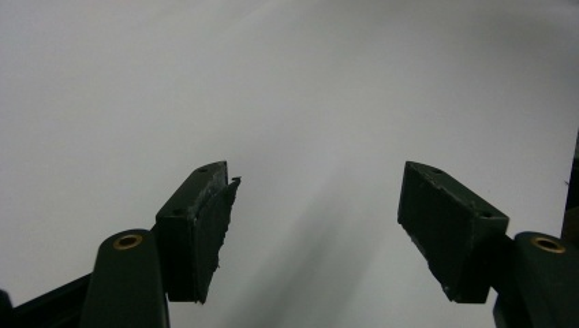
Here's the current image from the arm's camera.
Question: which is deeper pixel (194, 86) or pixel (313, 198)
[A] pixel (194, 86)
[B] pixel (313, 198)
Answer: A

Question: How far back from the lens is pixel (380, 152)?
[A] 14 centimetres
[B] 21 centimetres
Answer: B

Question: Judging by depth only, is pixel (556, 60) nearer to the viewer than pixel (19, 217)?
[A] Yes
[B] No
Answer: B

